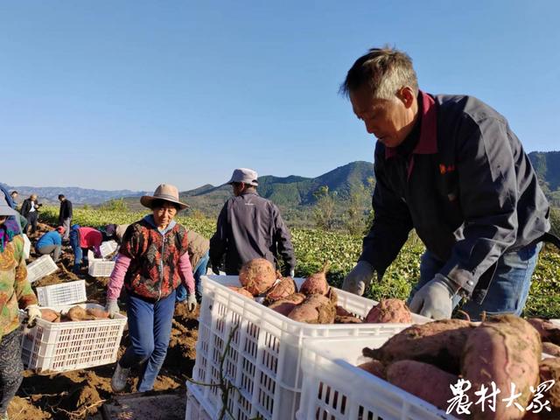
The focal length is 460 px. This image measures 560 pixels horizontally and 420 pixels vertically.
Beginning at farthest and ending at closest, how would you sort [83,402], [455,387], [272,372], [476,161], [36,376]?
[36,376]
[83,402]
[476,161]
[272,372]
[455,387]

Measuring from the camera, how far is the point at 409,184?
7.63 ft

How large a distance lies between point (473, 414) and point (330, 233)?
74.2 feet

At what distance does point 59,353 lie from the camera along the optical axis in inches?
174

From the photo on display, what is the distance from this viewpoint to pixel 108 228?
28.6 ft

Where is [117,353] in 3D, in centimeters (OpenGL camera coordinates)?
(-177, -156, -500)

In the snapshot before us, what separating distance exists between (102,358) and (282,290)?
333 cm

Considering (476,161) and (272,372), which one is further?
(476,161)

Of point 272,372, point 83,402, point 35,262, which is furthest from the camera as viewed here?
point 35,262

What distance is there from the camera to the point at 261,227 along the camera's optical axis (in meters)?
4.82

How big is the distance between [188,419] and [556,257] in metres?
13.5

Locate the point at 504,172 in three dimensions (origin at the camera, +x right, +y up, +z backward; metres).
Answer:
(0.93, 0.15, -1.91)

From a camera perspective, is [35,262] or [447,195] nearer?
[447,195]

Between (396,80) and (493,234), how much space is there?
0.77m

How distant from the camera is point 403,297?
759 cm

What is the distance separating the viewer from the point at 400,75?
2029 mm

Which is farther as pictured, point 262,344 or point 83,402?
point 83,402

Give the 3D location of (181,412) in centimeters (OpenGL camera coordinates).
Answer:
(-57, -116, -264)

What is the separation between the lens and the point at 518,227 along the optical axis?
2137 mm

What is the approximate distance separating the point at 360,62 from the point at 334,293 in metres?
1.02

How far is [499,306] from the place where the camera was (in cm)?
220

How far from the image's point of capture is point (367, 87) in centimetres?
200

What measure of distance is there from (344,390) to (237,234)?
3731 millimetres
